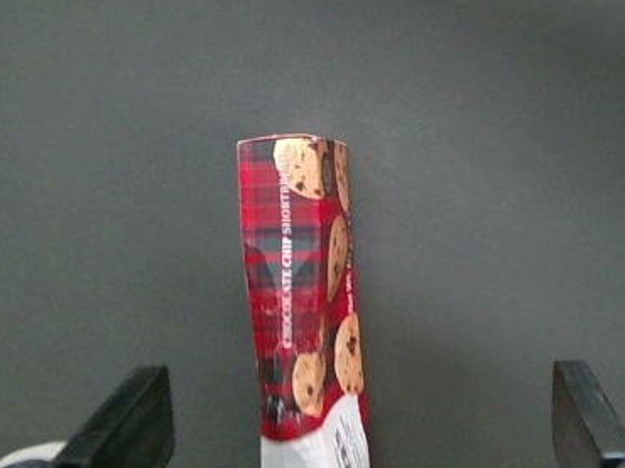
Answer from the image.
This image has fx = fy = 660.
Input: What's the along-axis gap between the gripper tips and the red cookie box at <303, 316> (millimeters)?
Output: Something like 157 mm.
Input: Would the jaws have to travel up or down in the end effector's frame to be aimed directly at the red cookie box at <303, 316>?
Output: Go down.
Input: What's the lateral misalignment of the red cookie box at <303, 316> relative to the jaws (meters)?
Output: Looks like 0.038 m left.
